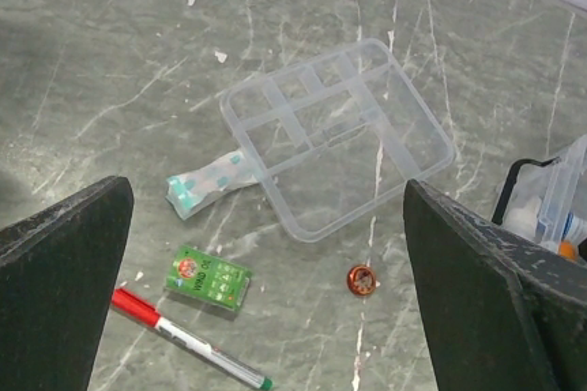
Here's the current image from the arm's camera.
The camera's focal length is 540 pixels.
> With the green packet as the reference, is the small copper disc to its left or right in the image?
Right.
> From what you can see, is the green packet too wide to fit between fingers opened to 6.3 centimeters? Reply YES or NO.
NO.
